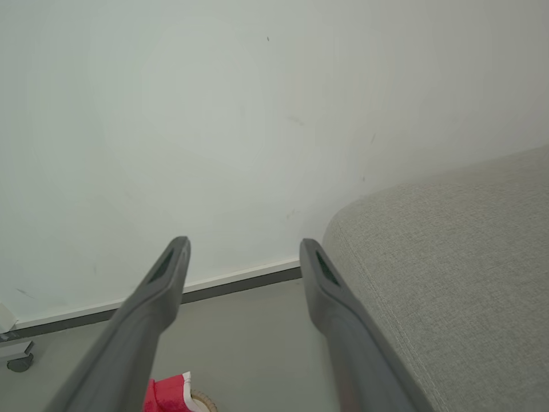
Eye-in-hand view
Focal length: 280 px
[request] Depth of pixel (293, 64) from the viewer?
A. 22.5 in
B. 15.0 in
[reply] A. 22.5 in
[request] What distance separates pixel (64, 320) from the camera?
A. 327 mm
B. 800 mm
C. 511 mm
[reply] B. 800 mm
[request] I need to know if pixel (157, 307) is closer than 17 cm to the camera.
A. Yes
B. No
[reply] A. Yes
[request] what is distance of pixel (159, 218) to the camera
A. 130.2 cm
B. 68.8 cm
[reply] B. 68.8 cm
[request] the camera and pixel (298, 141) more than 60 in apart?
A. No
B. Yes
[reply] A. No
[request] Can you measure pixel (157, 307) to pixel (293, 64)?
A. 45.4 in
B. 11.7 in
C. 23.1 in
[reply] C. 23.1 in
